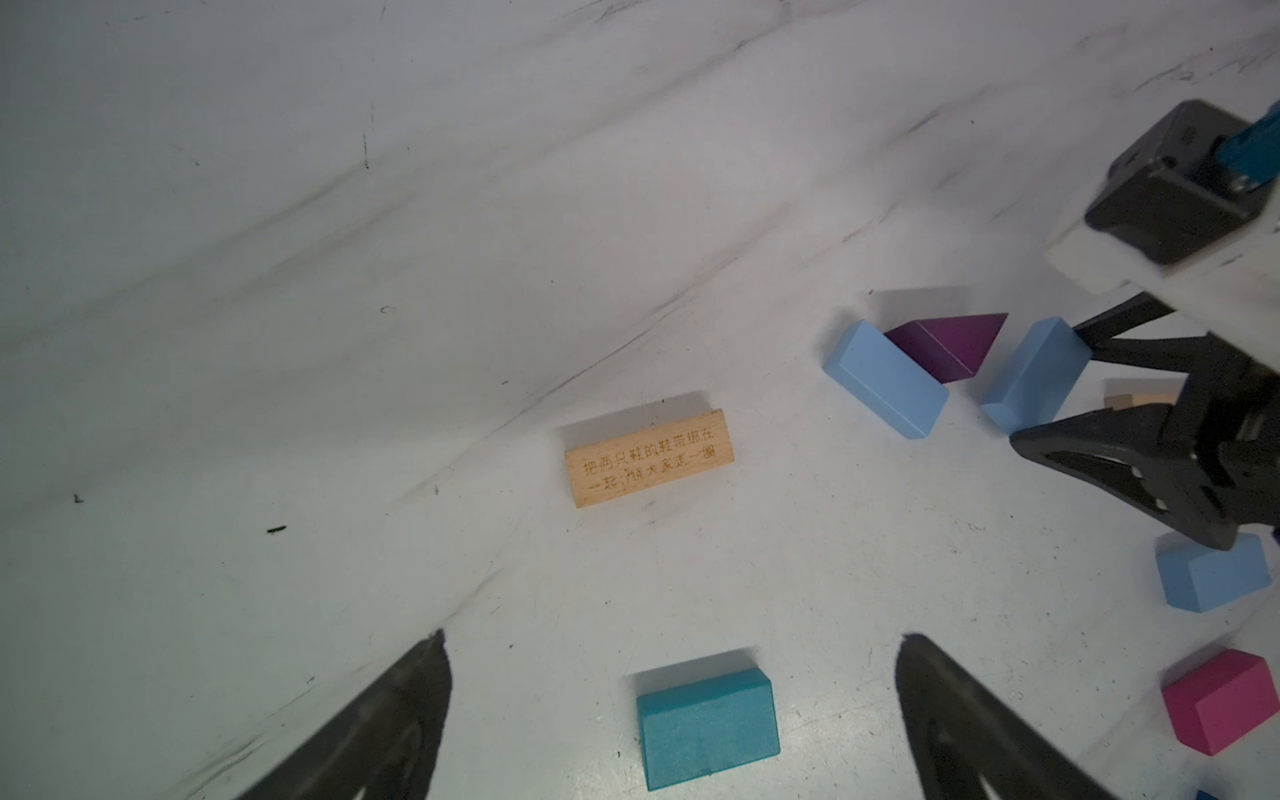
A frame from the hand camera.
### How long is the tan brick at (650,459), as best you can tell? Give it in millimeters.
approximately 74 millimeters

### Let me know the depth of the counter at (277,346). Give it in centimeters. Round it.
approximately 19 centimeters

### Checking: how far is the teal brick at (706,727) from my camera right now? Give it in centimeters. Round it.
approximately 19 centimeters

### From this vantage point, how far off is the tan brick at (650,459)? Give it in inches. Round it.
approximately 8 inches

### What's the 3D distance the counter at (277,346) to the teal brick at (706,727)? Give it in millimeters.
approximately 236 millimeters

